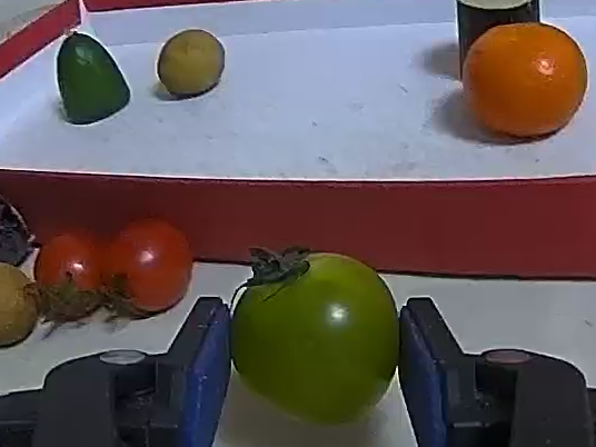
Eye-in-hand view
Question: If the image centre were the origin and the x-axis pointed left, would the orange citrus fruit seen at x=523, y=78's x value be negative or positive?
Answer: negative

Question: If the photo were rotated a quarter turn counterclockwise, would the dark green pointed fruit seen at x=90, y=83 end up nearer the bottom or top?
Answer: bottom

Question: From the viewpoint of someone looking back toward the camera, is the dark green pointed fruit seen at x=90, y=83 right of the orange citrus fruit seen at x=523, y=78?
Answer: yes

